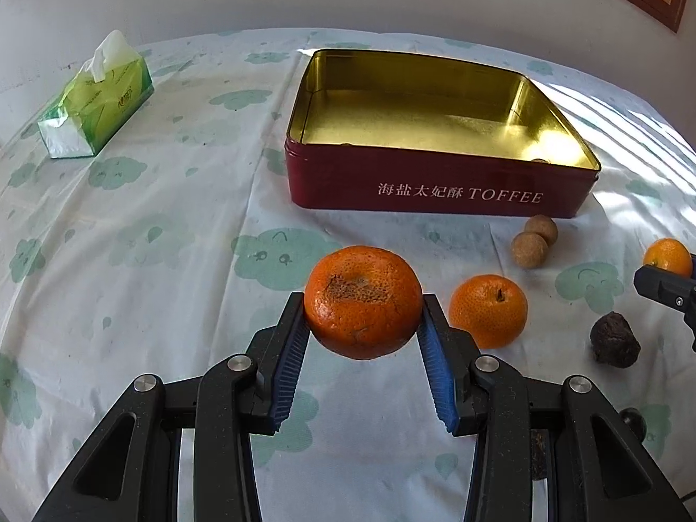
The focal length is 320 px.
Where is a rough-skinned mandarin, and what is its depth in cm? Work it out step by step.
Pixel: (363, 302)
Edges: (304, 289), (420, 316)
Size in pixels = √((420 − 304)² + (316 − 289)²) = 119 px
Physical size ≈ 4.0 cm
Distance from the camera = focal length × physical size / size in pixels = 320 × 4.0 / 119 = 10.8 cm
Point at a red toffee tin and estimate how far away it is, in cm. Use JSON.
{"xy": [434, 193], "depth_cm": 20.8}
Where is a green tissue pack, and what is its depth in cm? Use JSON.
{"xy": [97, 106], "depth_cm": 23.5}
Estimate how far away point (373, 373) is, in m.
0.147
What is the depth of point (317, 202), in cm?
21.2
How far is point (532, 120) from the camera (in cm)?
30.8
